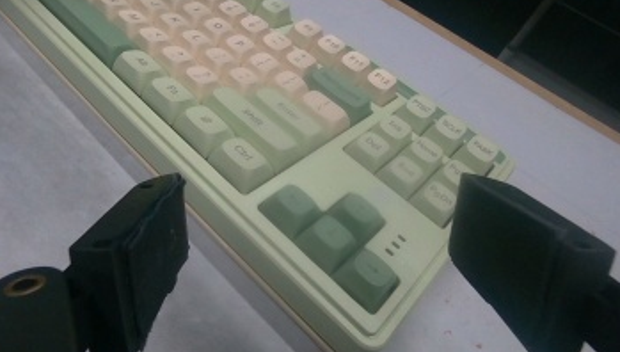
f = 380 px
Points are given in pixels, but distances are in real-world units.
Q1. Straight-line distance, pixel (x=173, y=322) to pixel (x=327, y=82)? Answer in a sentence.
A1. The vector from pixel (x=173, y=322) to pixel (x=327, y=82) has a length of 137 mm.

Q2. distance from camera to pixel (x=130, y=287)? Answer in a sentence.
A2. From the viewpoint of this photo, pixel (x=130, y=287) is 65 mm away.

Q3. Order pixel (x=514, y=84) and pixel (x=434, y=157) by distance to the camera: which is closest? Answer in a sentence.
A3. Checking pixel (x=514, y=84) against pixel (x=434, y=157), the one with less depth is pixel (x=434, y=157).

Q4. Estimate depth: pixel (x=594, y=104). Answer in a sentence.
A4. Relative to the camera, pixel (x=594, y=104) sits at a depth of 1409 mm.

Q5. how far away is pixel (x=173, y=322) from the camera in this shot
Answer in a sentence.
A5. Along the camera's viewing axis, pixel (x=173, y=322) is 127 mm out.

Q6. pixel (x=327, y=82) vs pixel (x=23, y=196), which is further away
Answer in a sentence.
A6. In this photo, of pixel (x=327, y=82) and pixel (x=23, y=196), the more distant one is pixel (x=327, y=82).

